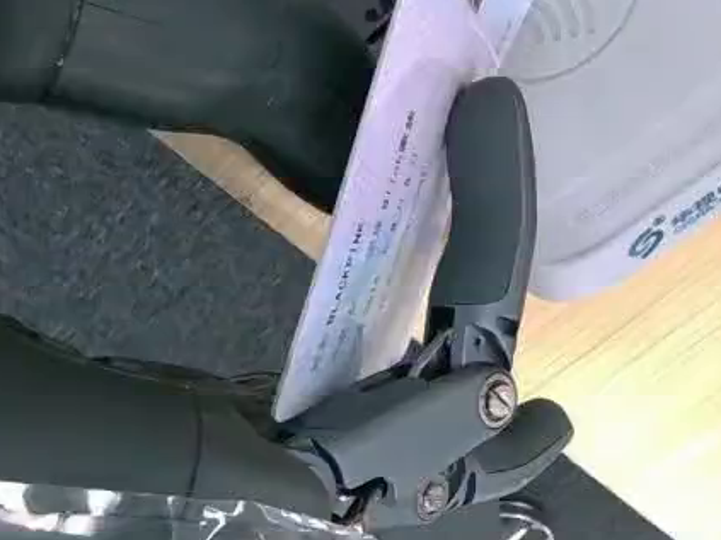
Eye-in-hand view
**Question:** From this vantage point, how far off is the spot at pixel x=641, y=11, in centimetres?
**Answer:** 13.8cm.

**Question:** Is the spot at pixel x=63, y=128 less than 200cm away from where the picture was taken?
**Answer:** Yes.

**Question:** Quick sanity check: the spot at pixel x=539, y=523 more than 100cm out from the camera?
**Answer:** Yes.

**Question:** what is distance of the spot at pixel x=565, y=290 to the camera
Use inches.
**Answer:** 7.0in.

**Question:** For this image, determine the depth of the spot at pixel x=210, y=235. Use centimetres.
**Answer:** 103.0cm.

